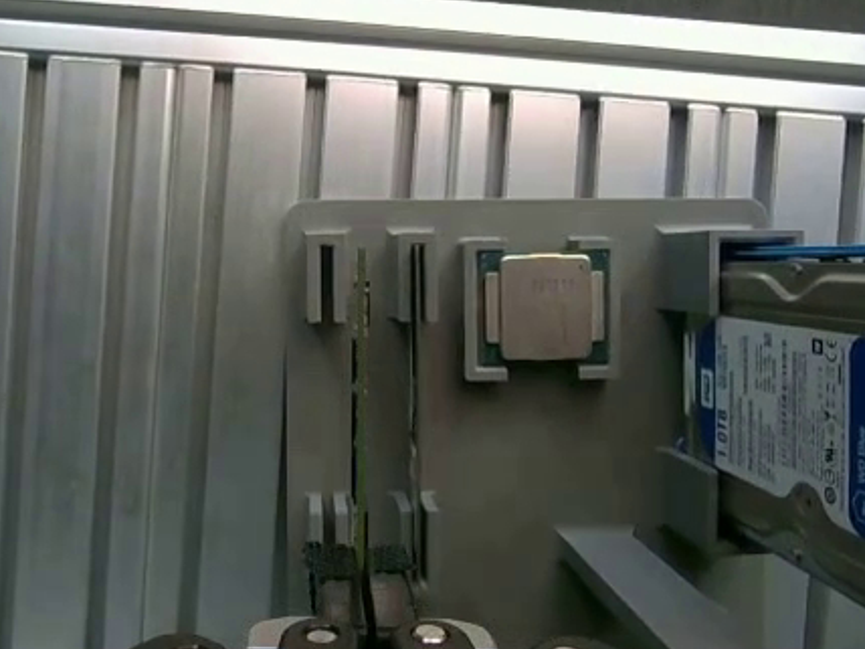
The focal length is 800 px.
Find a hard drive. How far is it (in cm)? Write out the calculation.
Position in the image: (831, 364)
Opposite edges: (829, 263), (829, 583)
Apparent span = 583 - 263 = 320 px
Physical span ≈ 9.9 cm
Distance from the camera = focal length * physical span / apparent span = 800 * 9.9 / 320 = 24.8 cm
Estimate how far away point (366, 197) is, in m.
0.34
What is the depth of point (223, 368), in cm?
34.1
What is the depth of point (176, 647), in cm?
10.0
